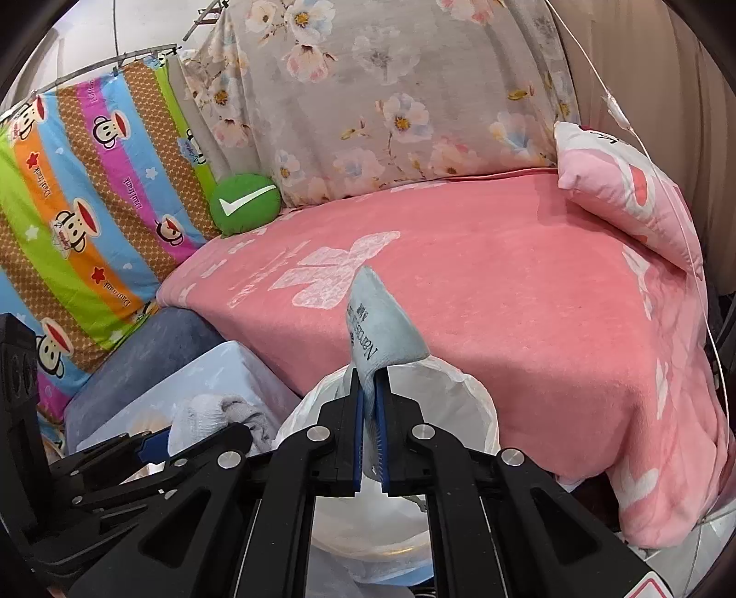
Question: Would you say the point at <182, 370> or the point at <187, 352> is farther from the camera?
Answer: point at <187, 352>

Question: From where the camera stands, is the point at <439, 471> or the point at <426, 265> closer?
Answer: point at <439, 471>

Question: Please tell me the depth of the point at <142, 234> as seen from the camera. Use cm. Number only.
Answer: 86.3

Question: Measure how far the point at <440, 462> and the point at <315, 344> are from each other. Use cm. Number only.
Answer: 40.5

Question: 3.1 centimeters: is the point at <440, 462> farther than that from the camera? (yes/no)
Answer: yes

